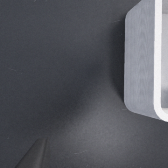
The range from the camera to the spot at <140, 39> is 233 mm.
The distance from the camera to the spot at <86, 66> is 269 mm.
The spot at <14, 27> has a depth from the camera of 256 mm.
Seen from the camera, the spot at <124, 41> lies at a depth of 277 mm.
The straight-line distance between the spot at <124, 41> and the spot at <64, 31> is 68 mm.
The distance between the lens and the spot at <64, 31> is 266 mm.
